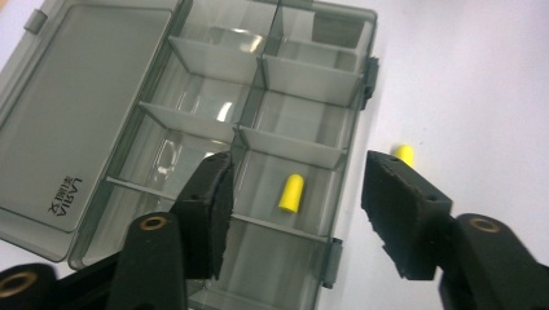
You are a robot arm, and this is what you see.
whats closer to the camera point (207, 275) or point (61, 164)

point (207, 275)

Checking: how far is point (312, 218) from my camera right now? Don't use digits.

one hundred eighty-seven millimetres

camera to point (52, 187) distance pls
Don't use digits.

one hundred ninety-four millimetres

